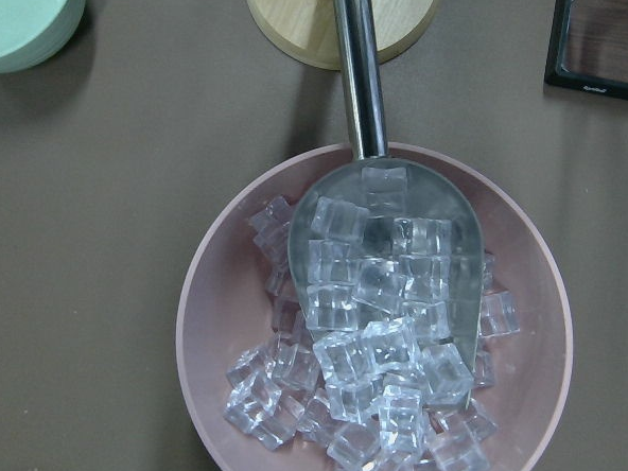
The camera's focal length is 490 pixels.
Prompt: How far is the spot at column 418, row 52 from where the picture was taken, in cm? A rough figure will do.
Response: Depth: 36 cm.

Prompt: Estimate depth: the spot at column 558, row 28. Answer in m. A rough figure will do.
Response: The depth is 0.35 m.

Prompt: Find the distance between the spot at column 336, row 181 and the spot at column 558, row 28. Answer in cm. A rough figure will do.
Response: Around 23 cm.

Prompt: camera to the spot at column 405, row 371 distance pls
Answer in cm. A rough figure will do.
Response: Close to 25 cm.

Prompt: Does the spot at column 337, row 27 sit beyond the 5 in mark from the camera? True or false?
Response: true

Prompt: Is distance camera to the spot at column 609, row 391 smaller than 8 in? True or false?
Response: false

